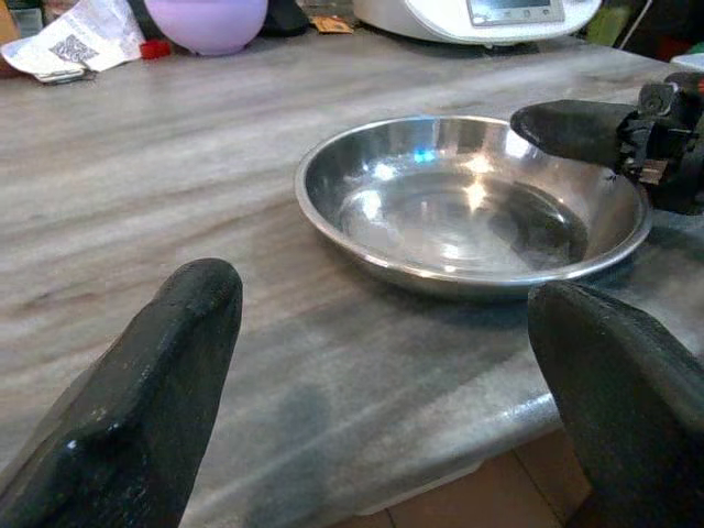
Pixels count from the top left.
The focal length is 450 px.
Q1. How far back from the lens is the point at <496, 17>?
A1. 19.2 in

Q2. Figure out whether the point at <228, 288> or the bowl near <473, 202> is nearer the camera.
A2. the point at <228, 288>

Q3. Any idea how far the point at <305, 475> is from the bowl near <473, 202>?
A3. 6.6 in

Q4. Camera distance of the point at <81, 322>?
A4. 7.0 in

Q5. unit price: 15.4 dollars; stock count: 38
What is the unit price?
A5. 15.4 dollars

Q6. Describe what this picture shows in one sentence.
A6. A shallow, shiny metal bowl sits on a grey streaked countertop with dark gripper fingers around it, and a purple rounded object, a white appliance and some wrappers are at the back.

